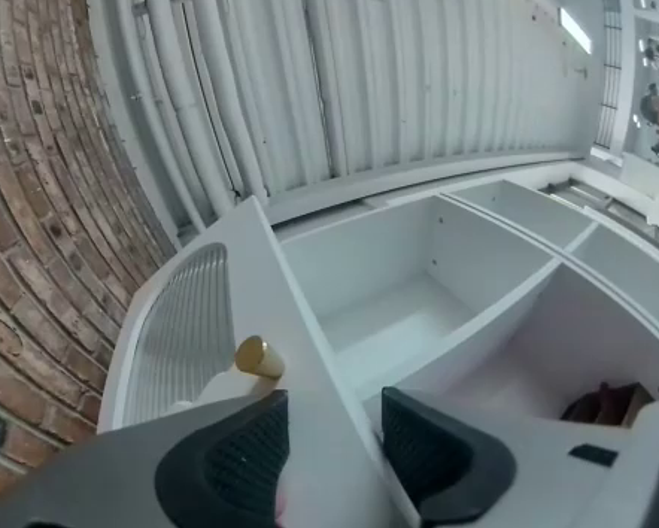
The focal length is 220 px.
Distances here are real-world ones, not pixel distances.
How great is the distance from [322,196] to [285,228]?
279mm

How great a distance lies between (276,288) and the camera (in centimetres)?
13.9

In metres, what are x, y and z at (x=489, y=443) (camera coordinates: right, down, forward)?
(0.043, 0.048, 0.041)

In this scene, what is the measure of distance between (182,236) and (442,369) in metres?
1.214

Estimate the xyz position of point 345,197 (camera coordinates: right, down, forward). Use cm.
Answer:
(9.1, -39.5, 131.8)

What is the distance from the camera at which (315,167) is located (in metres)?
1.362

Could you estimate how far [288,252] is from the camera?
431mm

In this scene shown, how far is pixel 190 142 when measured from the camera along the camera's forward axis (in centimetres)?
70.7

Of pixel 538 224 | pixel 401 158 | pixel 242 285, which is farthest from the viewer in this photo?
pixel 401 158

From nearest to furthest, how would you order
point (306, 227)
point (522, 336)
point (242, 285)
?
1. point (242, 285)
2. point (522, 336)
3. point (306, 227)

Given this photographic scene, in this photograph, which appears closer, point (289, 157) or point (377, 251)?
point (377, 251)

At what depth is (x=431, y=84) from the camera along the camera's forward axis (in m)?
1.306

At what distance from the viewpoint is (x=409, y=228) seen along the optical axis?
0.527 meters

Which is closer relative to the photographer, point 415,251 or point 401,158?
point 415,251

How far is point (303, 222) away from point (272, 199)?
23.6 cm

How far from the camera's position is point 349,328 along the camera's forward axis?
0.523m

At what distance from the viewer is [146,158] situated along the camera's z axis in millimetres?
821

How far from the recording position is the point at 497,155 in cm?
171.1

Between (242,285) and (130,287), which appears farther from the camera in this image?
(130,287)

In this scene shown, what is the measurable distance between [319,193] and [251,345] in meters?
1.236

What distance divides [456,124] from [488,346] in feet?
6.490

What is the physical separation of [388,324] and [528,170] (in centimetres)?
253.6

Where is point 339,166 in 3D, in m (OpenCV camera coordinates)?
(0.059, -0.629, 1.399)
